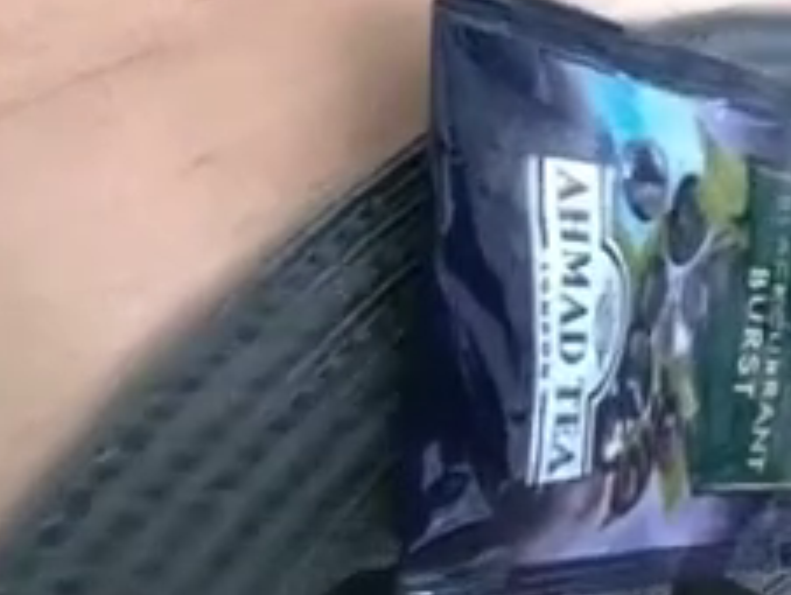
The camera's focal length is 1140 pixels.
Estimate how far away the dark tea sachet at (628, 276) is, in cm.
12.6
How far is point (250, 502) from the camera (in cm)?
10.5
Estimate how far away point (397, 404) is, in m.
0.111
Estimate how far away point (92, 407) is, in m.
0.095
